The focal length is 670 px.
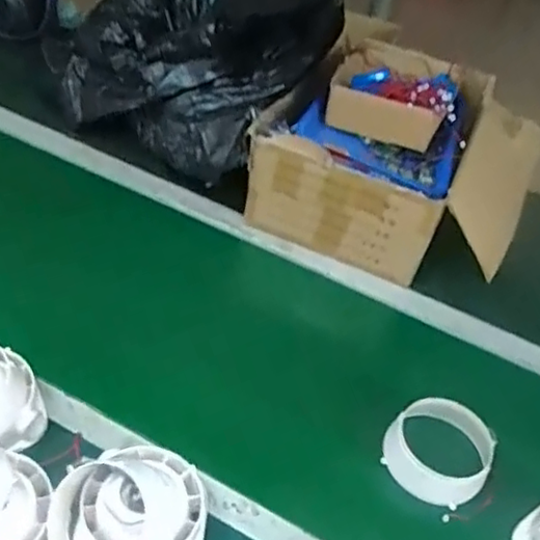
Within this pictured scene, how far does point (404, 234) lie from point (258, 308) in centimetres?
28.1

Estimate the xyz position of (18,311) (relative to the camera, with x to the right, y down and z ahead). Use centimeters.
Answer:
(-46.9, 7.6, 121.5)

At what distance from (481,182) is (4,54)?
103.8 centimetres

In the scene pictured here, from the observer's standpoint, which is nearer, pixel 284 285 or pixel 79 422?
pixel 79 422

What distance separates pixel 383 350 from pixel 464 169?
0.300 m

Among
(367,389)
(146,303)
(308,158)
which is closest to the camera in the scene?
(308,158)

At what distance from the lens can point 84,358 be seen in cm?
121.7

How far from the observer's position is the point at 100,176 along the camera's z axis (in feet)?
3.830

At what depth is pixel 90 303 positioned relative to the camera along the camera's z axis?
3.984 feet

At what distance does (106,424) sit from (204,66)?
0.565 metres

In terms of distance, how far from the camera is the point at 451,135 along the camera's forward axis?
106.9cm

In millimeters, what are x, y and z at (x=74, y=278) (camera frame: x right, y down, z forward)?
(-363, 16, 1219)

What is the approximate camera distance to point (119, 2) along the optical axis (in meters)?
1.181

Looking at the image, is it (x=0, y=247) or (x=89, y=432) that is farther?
(x=0, y=247)

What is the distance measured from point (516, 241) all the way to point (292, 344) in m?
0.399

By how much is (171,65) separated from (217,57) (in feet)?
0.240

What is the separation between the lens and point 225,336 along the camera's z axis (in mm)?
1151

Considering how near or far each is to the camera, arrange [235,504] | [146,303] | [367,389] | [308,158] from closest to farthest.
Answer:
[235,504]
[308,158]
[367,389]
[146,303]

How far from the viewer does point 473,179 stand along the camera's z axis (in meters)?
1.031

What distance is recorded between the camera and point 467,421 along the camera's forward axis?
820 millimetres

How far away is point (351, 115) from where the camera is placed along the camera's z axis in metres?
1.086

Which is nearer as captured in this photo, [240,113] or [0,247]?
[240,113]

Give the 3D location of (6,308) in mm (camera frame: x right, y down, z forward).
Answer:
(-496, 73, 1229)
